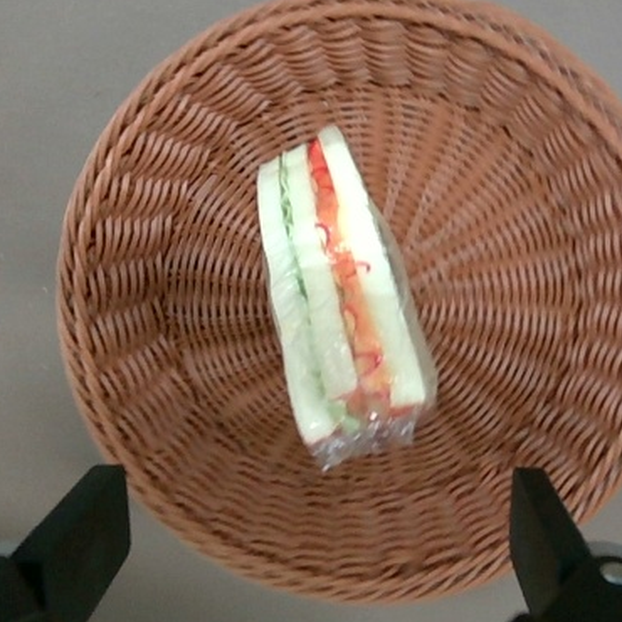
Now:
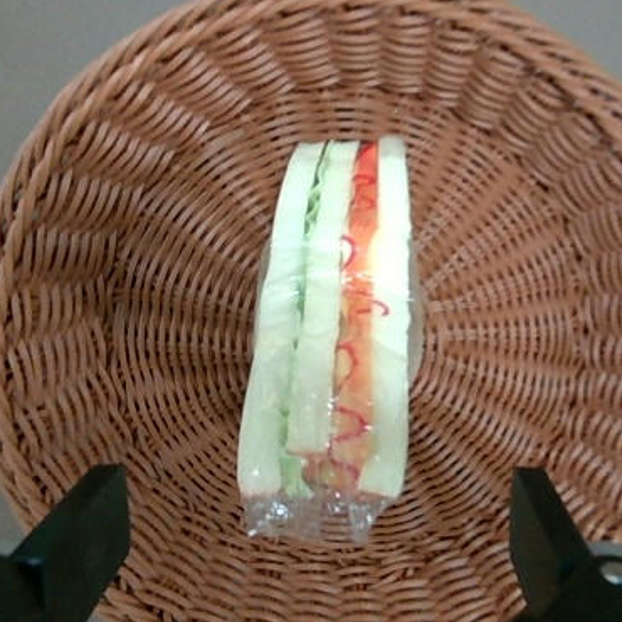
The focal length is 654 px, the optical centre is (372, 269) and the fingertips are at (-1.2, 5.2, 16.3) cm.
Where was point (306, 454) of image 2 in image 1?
[343, 396]
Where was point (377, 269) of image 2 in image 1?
[350, 238]
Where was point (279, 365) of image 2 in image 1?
[301, 342]
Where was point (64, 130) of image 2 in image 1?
[97, 188]
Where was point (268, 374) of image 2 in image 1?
[295, 352]
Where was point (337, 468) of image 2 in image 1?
[369, 396]
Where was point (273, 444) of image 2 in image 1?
[317, 399]
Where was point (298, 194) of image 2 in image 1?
[272, 206]
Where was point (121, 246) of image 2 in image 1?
[169, 261]
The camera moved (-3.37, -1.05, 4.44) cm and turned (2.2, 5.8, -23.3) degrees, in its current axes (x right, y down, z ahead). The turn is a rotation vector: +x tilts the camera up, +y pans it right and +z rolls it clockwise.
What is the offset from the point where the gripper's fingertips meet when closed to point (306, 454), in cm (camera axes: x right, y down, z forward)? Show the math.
In image 1: (343, 396)
Lens distortion: small
With the camera's turn undone = (343, 396) rotated by (-2.2, -5.8, 23.3) degrees = (223, 388)
Disparity in x = 223 - 306 = -83 px
Pixels from centre = 223 - 372 = -149 px
Depth = (focal length * move right - pixels from centre * move ahead) / disparity = (654 * (-3.37) - (-149) * 4.44) / (-83) = (-2203.98 - (-661.56)) / (-83) = -1542.42 / (-83) = 18.6 cm
Right of the camera = (x - centre x) * depth / focal length = (306 - 372) * 18.6 / 654 = -1.9 cm
Down from the camera = (y - centre y) * depth / focal length = (454 - 269) * 18.6 / 654 = 5.3 cm
Offset = (right, down, depth) - fingertips = (-1.9, 5.3, 18.6) - (-1.2, 5.2, 16.3) = (-0.7, 0.1, 2.3) cm
Is that point where the fingertips would close? no
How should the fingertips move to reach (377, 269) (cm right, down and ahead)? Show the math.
In image 1: (350, 238)
Lens distortion: small
With the camera's turn undone = (350, 238) rotated by (-2.2, -5.8, 23.3) degrees = (294, 243)
Disparity in x = 294 - 377 = -83 px
Pixels from centre = 294 - 372 = -78 px
Depth = (focal length * move right - pixels from centre * move ahead) / disparity = (654 * (-3.37) - (-78) * 4.44) / (-83) = (-2203.98 - (-346.32)) / (-83) = -1857.66 / (-83) = 22.4 cm
Right of the camera = (x - centre x) * depth / focal length = (377 - 372) * 22.4 / 654 = 0.2 cm
Down from the camera = (y - centre y) * depth / focal length = (269 - 269) * 22.4 / 654 = 0.0 cm
Offset = (right, down, depth) - fingertips = (0.2, 0.0, 22.4) - (-1.2, 5.2, 16.3) = (1.4, -5.2, 6.1) cm
Is that point where the fingertips would close? no
